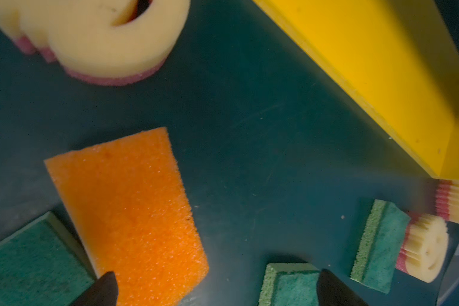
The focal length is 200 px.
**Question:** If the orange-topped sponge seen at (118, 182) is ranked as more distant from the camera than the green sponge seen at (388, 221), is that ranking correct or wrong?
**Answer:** wrong

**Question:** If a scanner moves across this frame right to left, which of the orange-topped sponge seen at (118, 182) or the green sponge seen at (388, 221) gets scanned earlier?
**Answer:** the green sponge

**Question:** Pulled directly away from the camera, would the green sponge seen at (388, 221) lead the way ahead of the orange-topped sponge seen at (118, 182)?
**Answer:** yes

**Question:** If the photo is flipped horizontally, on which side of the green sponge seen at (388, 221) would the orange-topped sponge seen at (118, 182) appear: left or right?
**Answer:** right

